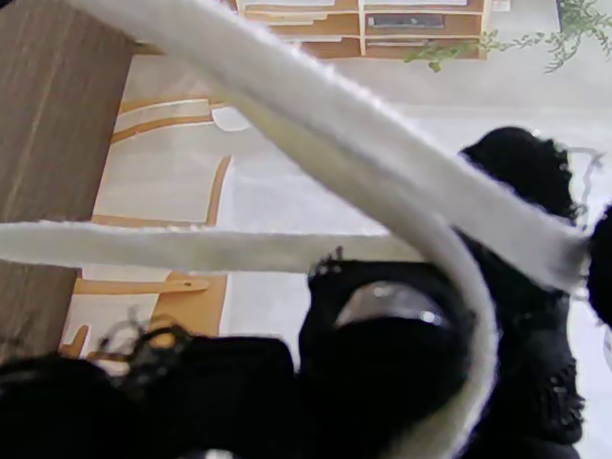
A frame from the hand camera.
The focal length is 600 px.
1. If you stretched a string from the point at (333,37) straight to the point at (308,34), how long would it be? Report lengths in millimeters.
25 millimeters
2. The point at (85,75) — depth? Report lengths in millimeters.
490 millimeters
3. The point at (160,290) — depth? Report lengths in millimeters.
433 millimeters
